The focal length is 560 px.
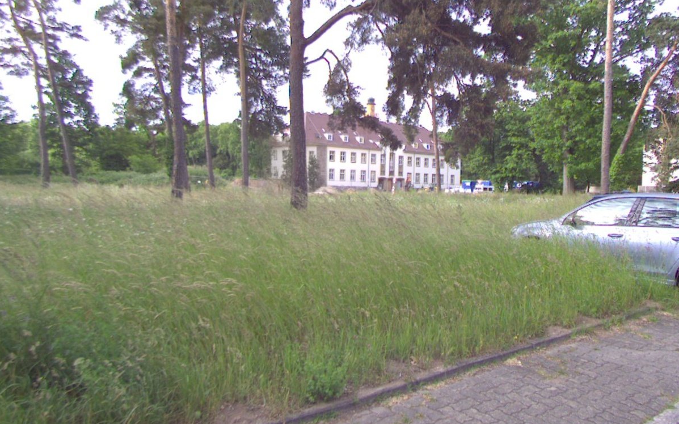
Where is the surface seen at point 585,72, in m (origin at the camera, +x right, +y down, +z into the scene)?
(25.47, -13.92, 56.70)

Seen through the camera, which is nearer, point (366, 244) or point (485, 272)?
point (485, 272)

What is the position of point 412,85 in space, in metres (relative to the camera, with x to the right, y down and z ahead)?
(1.86, -3.07, 14.05)

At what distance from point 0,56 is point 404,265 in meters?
51.1

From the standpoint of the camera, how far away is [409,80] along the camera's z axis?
46.3 ft

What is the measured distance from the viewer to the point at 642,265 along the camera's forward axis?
7.02 meters

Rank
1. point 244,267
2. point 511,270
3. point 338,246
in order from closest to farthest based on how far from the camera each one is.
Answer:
point 244,267, point 338,246, point 511,270

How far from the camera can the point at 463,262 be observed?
5.40m

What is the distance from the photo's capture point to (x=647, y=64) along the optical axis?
51062 mm

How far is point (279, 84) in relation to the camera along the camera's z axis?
54.4m

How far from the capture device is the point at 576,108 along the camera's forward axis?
52843 millimetres

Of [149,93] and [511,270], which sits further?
[149,93]

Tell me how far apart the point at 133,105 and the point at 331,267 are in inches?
2004

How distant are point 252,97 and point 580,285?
147ft

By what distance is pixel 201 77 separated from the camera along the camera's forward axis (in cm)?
4800

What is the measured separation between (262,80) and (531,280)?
5151 centimetres

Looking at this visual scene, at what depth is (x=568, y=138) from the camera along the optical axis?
55.3 metres

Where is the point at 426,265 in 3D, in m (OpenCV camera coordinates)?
(0.81, 0.47, 5.16)

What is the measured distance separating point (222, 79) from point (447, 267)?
50.6 meters

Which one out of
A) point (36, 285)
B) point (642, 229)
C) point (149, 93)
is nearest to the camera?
point (36, 285)

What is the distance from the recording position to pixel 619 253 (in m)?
6.74

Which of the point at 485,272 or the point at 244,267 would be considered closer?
the point at 244,267

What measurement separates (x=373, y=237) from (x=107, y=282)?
2.22m
